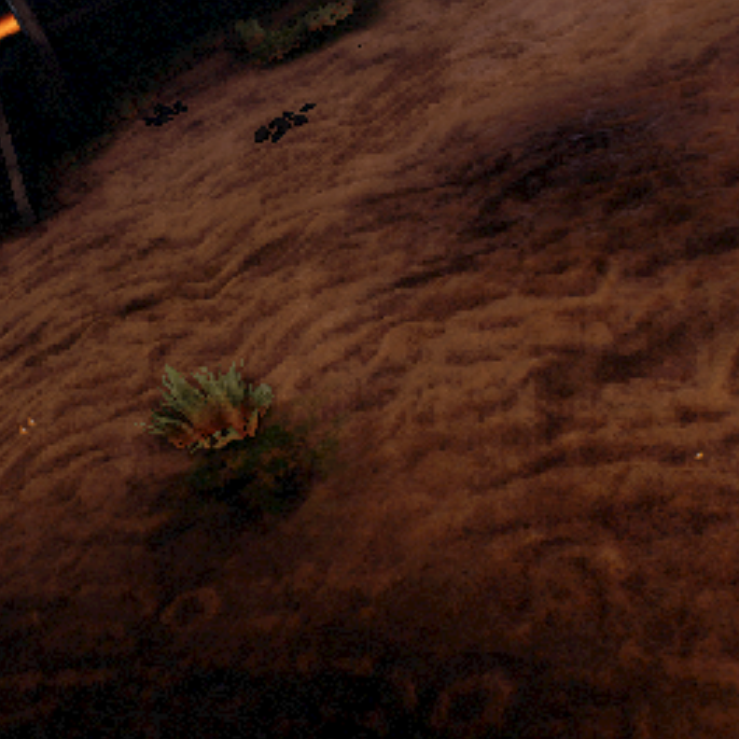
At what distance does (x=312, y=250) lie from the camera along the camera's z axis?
4.81m

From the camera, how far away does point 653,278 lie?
12.0 ft

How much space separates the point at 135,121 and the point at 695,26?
5081 millimetres

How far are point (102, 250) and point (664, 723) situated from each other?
459 cm

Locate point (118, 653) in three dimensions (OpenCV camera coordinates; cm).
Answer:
(-83, 90, 300)

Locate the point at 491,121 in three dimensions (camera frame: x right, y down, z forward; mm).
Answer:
(693, -1480, 5316)

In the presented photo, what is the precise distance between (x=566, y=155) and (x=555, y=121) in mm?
457

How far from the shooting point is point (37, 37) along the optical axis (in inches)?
307

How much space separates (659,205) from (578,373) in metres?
1.14

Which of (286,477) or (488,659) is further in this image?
(286,477)

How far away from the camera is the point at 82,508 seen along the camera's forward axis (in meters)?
3.68

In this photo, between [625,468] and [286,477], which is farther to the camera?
[286,477]

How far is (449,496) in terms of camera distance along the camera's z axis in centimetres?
308

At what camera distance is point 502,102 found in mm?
5485

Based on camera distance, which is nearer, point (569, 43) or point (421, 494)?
point (421, 494)

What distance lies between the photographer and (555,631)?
2.61 meters

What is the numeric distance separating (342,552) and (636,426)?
100cm

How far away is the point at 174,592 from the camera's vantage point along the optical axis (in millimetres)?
3144

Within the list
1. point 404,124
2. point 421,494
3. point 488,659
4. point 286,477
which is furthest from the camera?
point 404,124

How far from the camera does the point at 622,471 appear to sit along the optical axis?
9.55 ft

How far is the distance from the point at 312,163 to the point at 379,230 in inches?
52.0

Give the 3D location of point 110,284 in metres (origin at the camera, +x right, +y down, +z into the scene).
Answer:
(-1.62, -0.53, 5.38)

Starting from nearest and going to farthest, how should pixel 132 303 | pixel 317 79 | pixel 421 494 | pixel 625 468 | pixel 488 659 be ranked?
pixel 488 659
pixel 625 468
pixel 421 494
pixel 132 303
pixel 317 79
